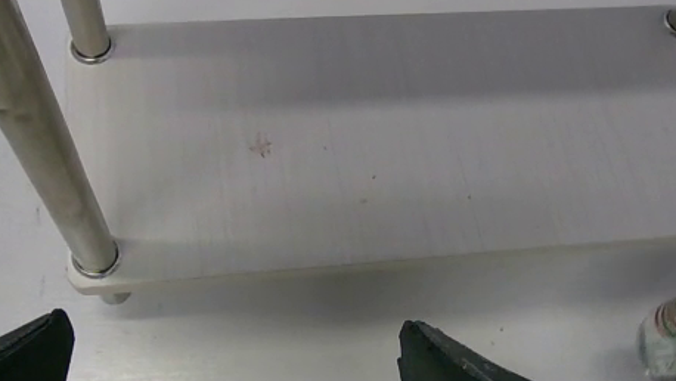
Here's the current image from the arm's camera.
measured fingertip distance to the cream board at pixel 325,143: 27.1 cm
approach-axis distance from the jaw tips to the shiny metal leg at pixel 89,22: 27.7 cm
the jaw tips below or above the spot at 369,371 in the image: above
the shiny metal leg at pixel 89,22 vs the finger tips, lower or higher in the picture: higher
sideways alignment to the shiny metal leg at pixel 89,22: 10.7 cm to the left
